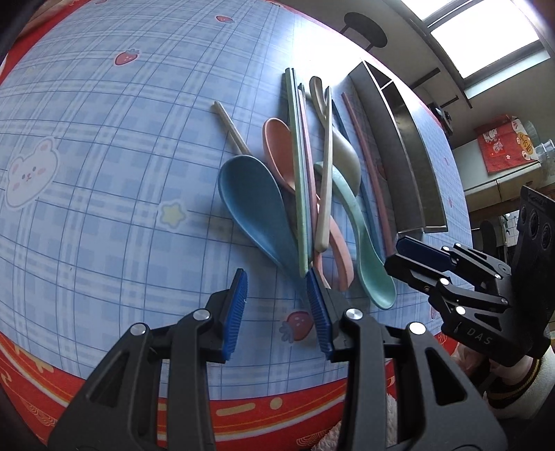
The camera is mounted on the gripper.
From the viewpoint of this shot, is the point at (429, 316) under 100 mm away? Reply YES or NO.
NO
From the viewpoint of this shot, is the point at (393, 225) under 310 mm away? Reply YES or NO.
YES
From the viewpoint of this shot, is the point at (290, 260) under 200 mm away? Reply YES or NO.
YES
